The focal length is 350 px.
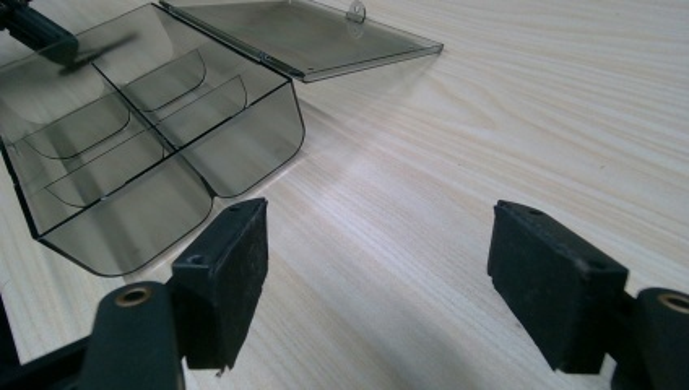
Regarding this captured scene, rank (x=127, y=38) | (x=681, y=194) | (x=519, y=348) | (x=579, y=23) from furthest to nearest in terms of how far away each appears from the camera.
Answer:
(x=127, y=38) → (x=579, y=23) → (x=681, y=194) → (x=519, y=348)

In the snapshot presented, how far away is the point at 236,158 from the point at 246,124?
20 mm

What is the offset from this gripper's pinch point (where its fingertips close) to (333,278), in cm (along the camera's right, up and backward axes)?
(-1.3, -2.9, -3.9)

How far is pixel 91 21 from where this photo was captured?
0.383 m

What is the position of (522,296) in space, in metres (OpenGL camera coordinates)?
(0.043, -0.024, -0.084)

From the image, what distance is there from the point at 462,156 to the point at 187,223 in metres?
0.144

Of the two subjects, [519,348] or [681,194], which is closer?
[519,348]

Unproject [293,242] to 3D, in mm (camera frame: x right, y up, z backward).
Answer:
(-24, -23, -165)

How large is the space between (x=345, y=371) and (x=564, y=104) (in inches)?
7.16

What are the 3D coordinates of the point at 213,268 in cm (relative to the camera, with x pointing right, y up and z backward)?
(-2.4, -1.4, -6.4)

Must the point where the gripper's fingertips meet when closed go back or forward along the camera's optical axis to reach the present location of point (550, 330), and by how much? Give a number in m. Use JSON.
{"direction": "back", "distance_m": 0.039}

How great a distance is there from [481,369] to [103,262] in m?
0.161

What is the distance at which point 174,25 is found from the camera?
0.253 metres

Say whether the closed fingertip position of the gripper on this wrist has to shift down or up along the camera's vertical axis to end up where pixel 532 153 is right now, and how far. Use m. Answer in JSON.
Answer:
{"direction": "up", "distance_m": 0.027}

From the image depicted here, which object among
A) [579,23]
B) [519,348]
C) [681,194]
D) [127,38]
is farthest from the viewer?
[127,38]

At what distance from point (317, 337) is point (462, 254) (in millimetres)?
68

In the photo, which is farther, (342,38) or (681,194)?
(342,38)

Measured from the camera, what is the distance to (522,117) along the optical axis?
19.5cm

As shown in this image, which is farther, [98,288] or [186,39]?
[186,39]

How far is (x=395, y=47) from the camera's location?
0.853 feet

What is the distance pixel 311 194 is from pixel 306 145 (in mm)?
38

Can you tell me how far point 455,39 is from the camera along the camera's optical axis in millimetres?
255

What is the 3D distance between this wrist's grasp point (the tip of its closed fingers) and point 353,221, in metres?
0.056

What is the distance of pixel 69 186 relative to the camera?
21.2 cm

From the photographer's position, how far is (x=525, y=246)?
0.271 ft

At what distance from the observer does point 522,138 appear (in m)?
0.185

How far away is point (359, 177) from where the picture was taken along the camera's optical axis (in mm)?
185
